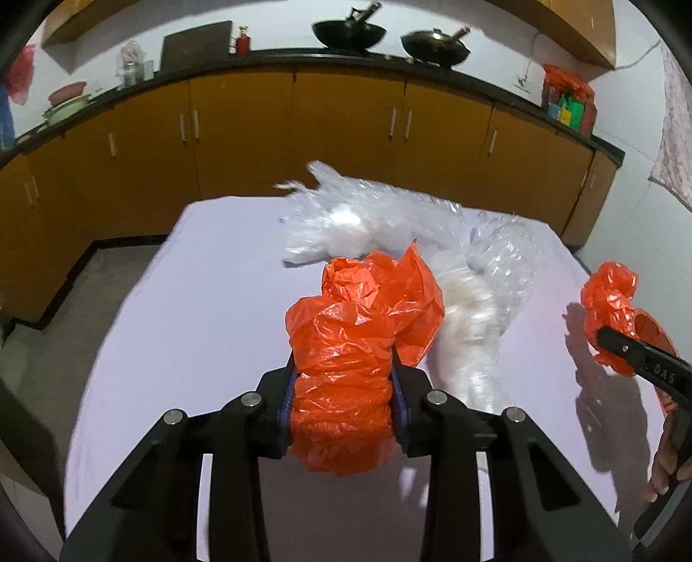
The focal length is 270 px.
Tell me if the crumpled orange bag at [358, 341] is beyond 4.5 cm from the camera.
yes
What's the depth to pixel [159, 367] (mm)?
149 mm
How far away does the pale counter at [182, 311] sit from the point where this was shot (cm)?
19.1 cm
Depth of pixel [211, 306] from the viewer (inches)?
7.8 in
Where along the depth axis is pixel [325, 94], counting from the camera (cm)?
73.5 cm
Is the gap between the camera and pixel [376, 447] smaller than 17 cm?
yes
